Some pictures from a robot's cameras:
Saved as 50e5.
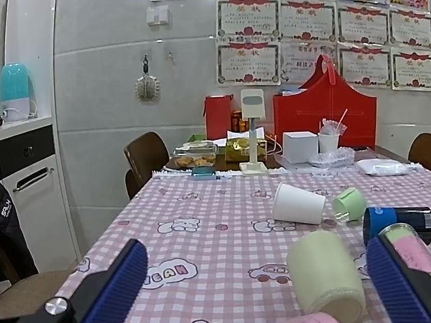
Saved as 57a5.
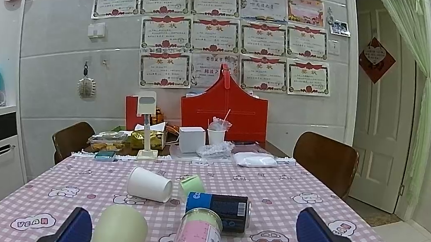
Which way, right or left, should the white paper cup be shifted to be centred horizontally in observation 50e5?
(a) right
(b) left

(b) left

